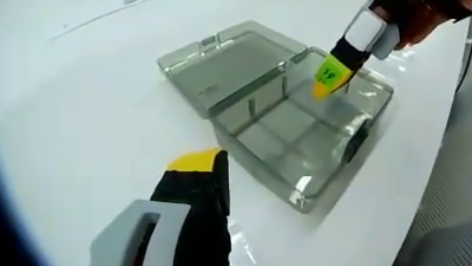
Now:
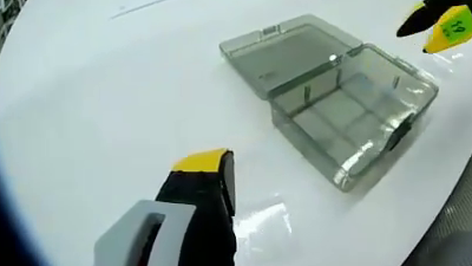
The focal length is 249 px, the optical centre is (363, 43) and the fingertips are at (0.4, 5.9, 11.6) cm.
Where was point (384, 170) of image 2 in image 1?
[344, 184]
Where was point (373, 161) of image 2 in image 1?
[332, 175]
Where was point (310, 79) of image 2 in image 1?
[254, 91]
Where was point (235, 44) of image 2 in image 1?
[174, 58]
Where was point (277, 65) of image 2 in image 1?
[220, 78]
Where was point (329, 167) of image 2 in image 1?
[283, 188]
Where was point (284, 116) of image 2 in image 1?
[228, 135]
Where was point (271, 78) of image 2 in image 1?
[213, 93]
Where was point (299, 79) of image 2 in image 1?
[242, 92]
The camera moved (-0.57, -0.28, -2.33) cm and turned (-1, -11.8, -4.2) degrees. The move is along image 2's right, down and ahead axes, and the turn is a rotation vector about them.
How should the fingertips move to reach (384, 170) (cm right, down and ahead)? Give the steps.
Same point in image 1: (344, 184)
Lens distortion: too large to triangulate
Depth ~ 23.3 cm
Right of the camera ~ 2.2 cm
Down from the camera ~ 13.2 cm
From the fingertips = (right, down, depth) - fingertips = (2.2, 13.2, 23.3) - (0.4, 5.9, 11.6) = (1.8, 7.3, 11.7) cm
Between the fingers? no
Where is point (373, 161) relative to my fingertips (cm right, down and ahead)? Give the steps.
Same point in image 1: (332, 175)
Lens distortion: too large to triangulate
Depth ~ 19.6 cm
Right of the camera ~ 0.9 cm
Down from the camera ~ 10.1 cm
From the fingertips = (right, down, depth) - fingertips = (0.9, 10.1, 19.6) - (0.4, 5.9, 11.6) = (0.5, 4.2, 8.0) cm
Between the fingers? no
